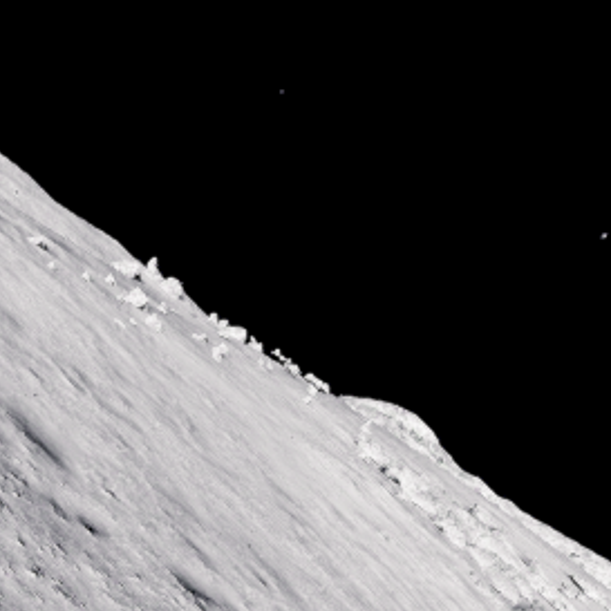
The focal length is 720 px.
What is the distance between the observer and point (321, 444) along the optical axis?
20.6 metres

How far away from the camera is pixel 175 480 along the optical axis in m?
10.2

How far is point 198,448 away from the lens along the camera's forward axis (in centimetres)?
1245

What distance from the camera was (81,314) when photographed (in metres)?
14.8

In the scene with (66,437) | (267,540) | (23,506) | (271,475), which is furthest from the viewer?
(271,475)

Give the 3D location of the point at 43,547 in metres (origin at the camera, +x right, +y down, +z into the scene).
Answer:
(-2.20, 2.04, 5.65)

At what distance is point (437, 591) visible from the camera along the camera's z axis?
16.2 metres

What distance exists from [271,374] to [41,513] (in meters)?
18.8

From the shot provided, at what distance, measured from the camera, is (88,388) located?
10.9 meters

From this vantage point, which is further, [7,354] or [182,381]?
[182,381]

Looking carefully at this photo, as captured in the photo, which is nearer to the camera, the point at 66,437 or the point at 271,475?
the point at 66,437

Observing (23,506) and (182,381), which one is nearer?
(23,506)

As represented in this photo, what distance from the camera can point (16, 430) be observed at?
291 inches

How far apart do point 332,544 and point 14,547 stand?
9033mm

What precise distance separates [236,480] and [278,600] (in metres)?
3.60

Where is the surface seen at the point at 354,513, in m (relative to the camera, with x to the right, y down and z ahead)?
(1.07, 4.95, 16.91)

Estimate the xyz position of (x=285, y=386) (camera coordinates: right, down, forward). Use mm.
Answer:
(-817, 2854, 24675)

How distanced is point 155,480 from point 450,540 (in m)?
13.5

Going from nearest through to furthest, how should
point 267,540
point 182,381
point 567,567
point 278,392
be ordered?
point 267,540, point 182,381, point 278,392, point 567,567

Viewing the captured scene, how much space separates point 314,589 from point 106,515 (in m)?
4.57

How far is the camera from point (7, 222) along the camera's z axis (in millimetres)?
18750

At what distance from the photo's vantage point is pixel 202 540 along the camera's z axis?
886 centimetres

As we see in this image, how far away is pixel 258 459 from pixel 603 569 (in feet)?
81.8
